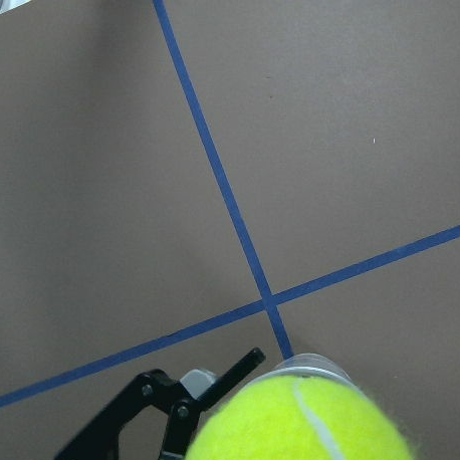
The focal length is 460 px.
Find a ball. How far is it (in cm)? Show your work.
Position in the image: (290, 427)
Opposite edges: (202, 428), (396, 428)
Size in pixels = 396 - 202 = 194 px
Physical size ≈ 5.9 cm
Distance = focal length * physical size / size in pixels = 460 * 5.9 / 194 = 14.0 cm
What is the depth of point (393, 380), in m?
0.398
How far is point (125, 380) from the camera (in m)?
0.430
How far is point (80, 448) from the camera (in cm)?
22.1
